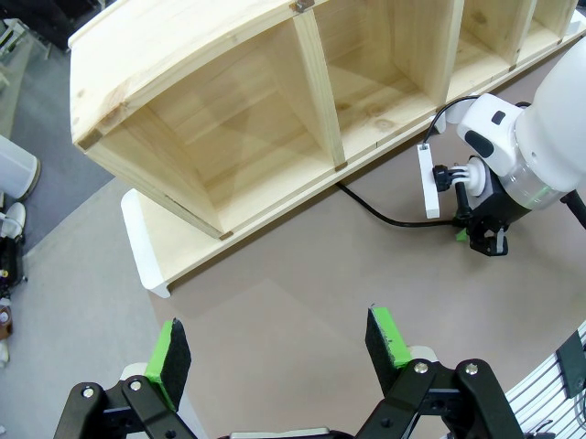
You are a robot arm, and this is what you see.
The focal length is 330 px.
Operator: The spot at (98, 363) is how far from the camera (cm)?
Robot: 96.0 cm, roughly.
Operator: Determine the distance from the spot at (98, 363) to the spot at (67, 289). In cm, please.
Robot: Just about 33.7 cm.
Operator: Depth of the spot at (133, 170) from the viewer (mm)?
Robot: The camera is 285 mm from the spot at (133, 170).
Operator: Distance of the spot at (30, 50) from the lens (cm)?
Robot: Roughly 215.7 cm.
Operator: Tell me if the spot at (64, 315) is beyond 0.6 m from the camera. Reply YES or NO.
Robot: YES
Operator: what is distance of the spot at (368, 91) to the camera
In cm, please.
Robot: 48.1 cm.
